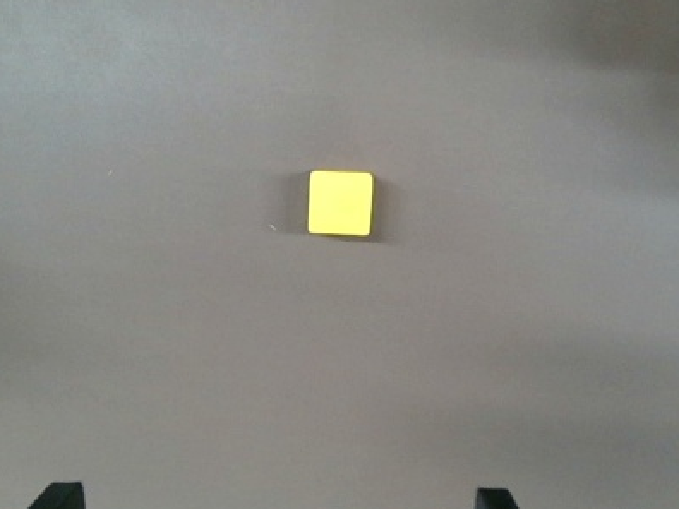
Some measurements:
As far as I can tell, the yellow block seen at (340, 203) is 53.6 centimetres from the camera.
The Euclidean distance from the spot at pixel (393, 163) to the yellow block seen at (340, 203) measures 7.4 centimetres.
The picture puts the spot at pixel (102, 232) at a depth of 59.5 centimetres.
As the crow flies, the spot at pixel (6, 439) to the spot at pixel (544, 17) is 62.3 centimetres.
The 3D distance between the spot at pixel (191, 340) and the spot at pixel (275, 100) comes to 22.9 centimetres.
